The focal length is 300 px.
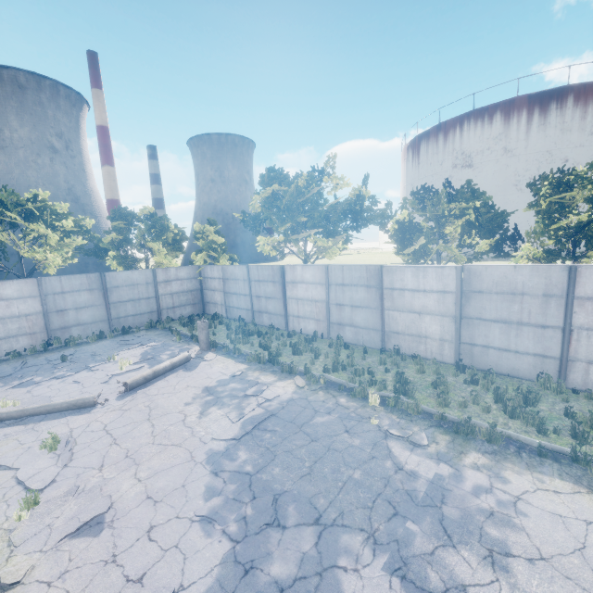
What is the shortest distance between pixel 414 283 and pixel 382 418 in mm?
5617

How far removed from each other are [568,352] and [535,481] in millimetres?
5077

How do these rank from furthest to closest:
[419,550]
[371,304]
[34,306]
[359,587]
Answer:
[34,306] → [371,304] → [419,550] → [359,587]

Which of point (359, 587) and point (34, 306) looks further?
point (34, 306)

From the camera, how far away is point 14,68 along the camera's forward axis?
6066 centimetres

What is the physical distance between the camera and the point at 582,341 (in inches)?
338

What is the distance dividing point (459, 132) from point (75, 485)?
79665 mm

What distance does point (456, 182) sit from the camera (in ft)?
214

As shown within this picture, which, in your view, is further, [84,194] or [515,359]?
[84,194]

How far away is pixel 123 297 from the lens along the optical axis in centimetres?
1831

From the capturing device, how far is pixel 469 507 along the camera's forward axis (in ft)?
17.0

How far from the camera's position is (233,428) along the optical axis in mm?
7742

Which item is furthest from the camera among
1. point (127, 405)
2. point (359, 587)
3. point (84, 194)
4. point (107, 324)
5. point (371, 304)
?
point (84, 194)

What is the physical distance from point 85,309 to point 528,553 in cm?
2023

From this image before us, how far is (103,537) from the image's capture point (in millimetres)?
4934

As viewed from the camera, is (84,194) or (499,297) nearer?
(499,297)

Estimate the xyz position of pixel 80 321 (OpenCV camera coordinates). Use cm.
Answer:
(-1226, 139, 1680)

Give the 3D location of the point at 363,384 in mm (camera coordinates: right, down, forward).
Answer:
(2239, 2949, 9883)

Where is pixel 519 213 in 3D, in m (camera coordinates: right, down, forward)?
(43.92, -16.34, 58.44)

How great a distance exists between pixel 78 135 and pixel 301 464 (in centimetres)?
9534

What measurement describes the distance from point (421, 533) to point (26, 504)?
7.00 metres

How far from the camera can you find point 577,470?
231 inches

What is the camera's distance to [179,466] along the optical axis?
21.3ft
